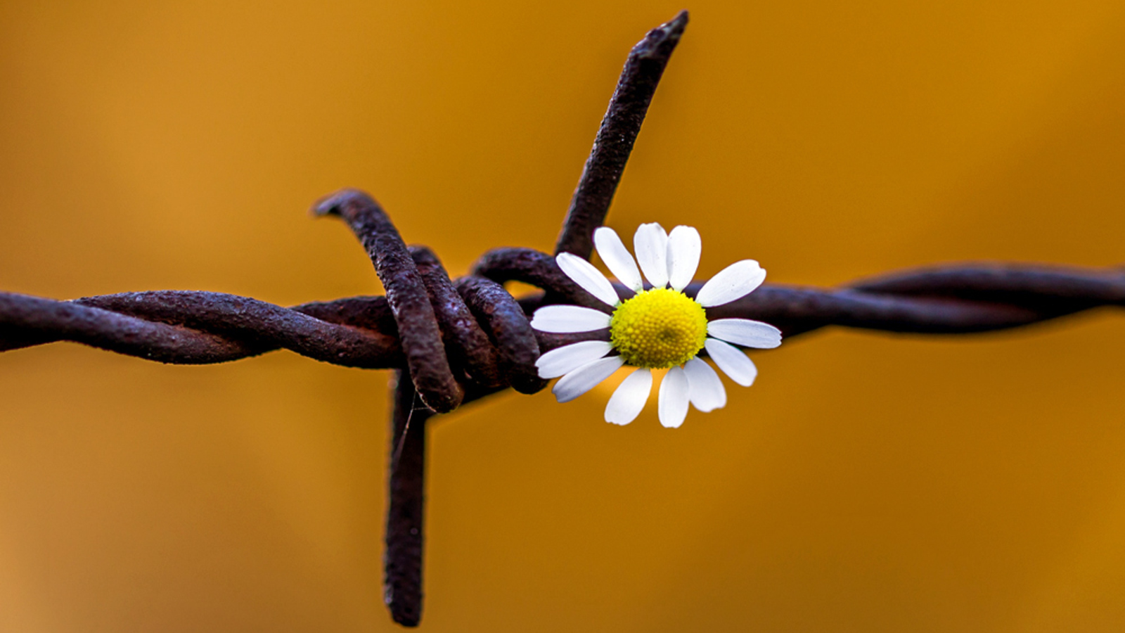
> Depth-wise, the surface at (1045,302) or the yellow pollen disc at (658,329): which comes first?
yellow pollen disc at (658,329)
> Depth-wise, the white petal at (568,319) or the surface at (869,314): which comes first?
white petal at (568,319)
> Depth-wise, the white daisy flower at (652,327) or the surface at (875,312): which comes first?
white daisy flower at (652,327)
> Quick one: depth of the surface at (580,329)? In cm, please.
7
